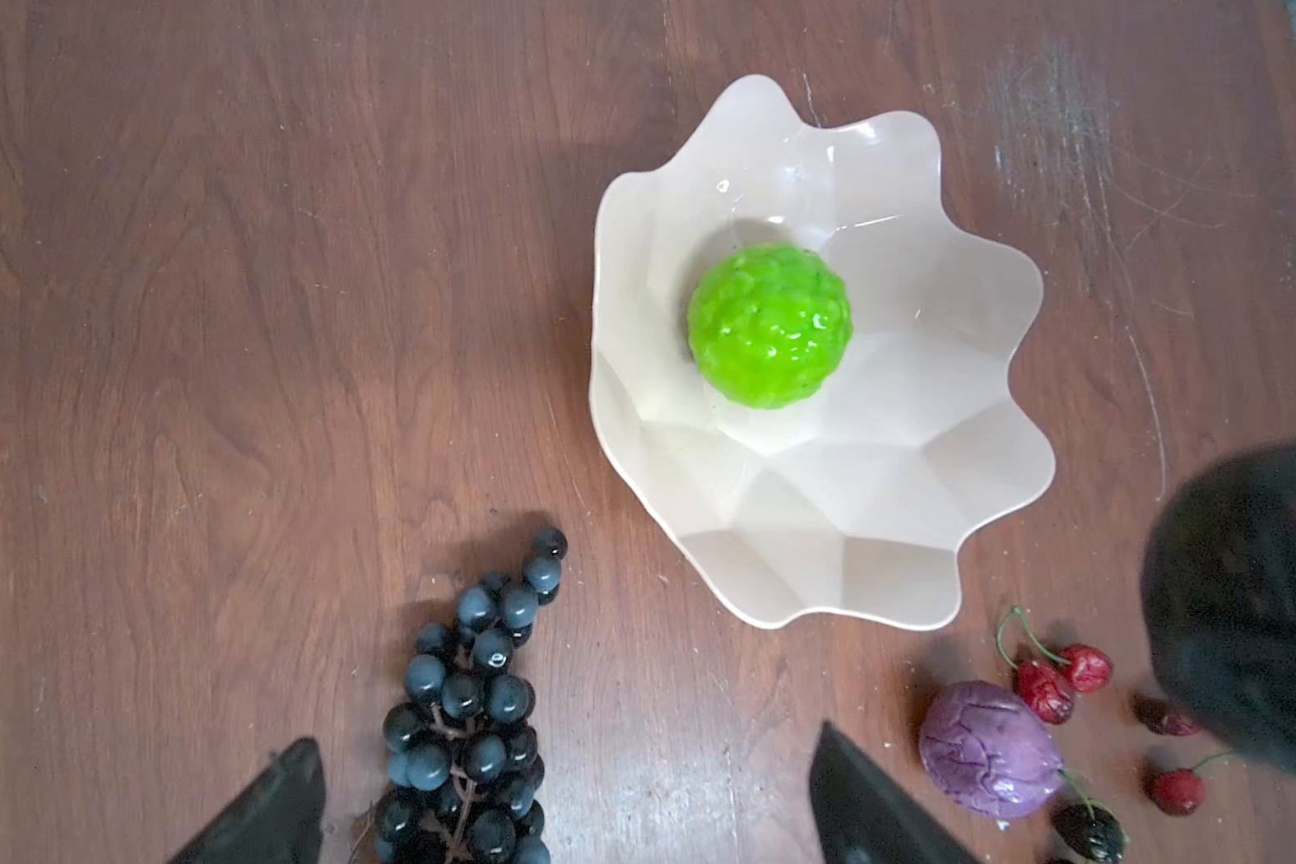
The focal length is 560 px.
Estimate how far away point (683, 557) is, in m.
0.304
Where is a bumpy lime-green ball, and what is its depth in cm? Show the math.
Pixel: (768, 306)
Edge pixels: (713, 268), (825, 379)
Span in pixels = √((825 − 713)² + (379 − 268)²) = 158 px
Real span ≈ 7.5 cm
Depth = focal length × real span / span in pixels = 560 × 7.5 / 158 = 26.6 cm
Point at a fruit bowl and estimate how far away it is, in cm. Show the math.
Pixel: (823, 501)
Edge pixels: (666, 163), (966, 537)
Span in pixels = √((966 − 666)² + (537 − 163)²) = 479 px
Real span ≈ 22.4 cm
Depth = focal length × real span / span in pixels = 560 × 22.4 / 479 = 26.2 cm
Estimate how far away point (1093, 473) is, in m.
0.374
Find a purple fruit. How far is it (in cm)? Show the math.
Pixel: (987, 748)
Edge pixels: (947, 795), (1031, 711)
Span in pixels = √((1031 − 947)² + (795 − 711)²) = 119 px
Real span ≈ 5.9 cm
Depth = focal length × real span / span in pixels = 560 × 5.9 / 119 = 27.8 cm
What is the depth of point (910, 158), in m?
0.318
